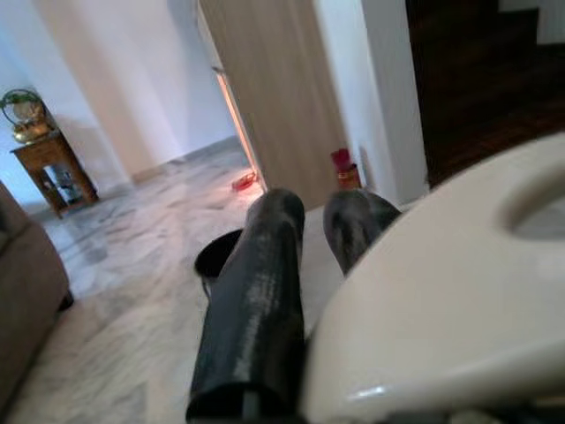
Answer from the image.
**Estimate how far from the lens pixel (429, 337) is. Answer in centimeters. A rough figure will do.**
Around 6 cm

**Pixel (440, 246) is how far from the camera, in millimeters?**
Around 73 mm

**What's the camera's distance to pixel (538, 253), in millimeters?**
Around 61 mm

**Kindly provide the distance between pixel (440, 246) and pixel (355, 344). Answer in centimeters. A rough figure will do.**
Around 3 cm

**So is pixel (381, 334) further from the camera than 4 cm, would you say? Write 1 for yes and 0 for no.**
1

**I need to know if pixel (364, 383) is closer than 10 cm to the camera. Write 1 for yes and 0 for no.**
1

